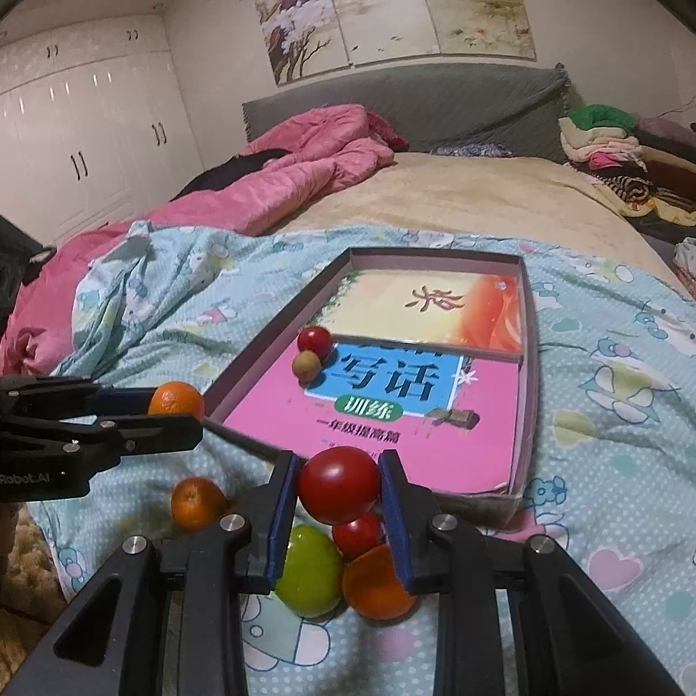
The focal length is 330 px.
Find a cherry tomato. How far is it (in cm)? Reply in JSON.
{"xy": [315, 339], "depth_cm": 27.9}
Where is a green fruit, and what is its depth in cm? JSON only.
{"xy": [309, 585], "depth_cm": 14.3}
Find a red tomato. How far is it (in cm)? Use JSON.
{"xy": [339, 482], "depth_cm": 10.7}
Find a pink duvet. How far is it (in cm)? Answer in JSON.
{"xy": [247, 209], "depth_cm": 61.7}
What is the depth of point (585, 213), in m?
0.520
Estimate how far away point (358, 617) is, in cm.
14.2
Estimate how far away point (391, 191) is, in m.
0.791
